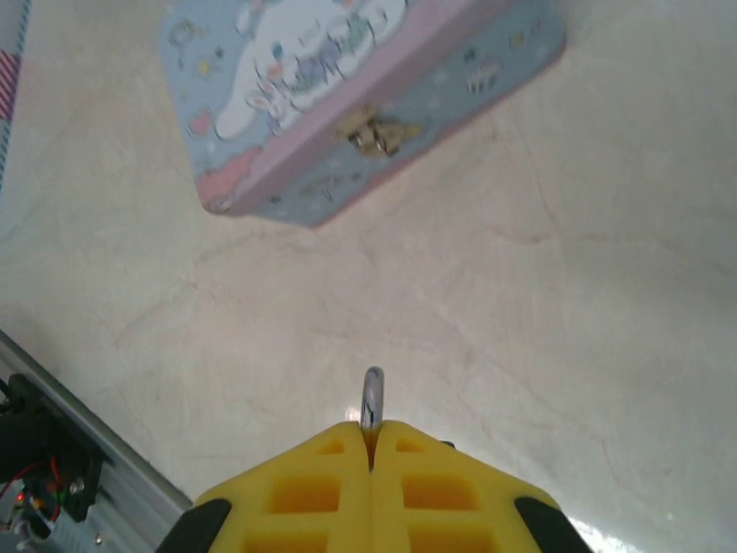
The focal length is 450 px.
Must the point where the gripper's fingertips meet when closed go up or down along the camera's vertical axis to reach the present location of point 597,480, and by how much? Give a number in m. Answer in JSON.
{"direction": "down", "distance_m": 0.049}

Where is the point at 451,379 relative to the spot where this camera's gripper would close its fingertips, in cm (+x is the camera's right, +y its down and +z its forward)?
(4.2, 1.5, 13.0)

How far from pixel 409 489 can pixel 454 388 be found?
0.514 feet

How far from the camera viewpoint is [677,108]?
177 mm

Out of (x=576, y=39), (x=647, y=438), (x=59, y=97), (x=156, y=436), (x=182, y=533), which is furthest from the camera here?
(x=59, y=97)

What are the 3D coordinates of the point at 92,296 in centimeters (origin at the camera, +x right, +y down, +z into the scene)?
(-25.6, 1.8, 42.5)

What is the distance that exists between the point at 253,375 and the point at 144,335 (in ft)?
0.435

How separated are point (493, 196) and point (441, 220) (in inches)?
1.11

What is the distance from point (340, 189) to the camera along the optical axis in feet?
0.783

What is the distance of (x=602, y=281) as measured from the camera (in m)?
0.188

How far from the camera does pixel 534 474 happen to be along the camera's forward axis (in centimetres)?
19.9

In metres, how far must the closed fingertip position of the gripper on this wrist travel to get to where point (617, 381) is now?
0.137

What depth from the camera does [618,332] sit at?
0.603 feet

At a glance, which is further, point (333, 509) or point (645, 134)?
point (645, 134)

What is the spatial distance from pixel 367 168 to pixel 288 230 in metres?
0.083

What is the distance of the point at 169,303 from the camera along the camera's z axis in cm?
35.6

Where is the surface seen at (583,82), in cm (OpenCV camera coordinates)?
(9.6, -8.6, 19.7)

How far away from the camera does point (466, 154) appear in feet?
0.737

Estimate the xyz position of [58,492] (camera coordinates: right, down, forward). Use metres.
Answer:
(-0.281, 0.198, 0.413)

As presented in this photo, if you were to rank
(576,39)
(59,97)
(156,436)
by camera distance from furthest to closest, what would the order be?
(59,97)
(156,436)
(576,39)

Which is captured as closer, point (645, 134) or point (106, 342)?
point (645, 134)

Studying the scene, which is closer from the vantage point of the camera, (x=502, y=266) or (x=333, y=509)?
(x=333, y=509)

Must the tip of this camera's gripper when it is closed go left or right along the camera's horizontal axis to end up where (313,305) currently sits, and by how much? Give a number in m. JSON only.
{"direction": "left", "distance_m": 0.031}

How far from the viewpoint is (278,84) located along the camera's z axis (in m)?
0.195

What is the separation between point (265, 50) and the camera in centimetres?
20.1

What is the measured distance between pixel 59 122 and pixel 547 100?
508 mm

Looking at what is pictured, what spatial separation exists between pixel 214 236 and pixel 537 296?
229 millimetres
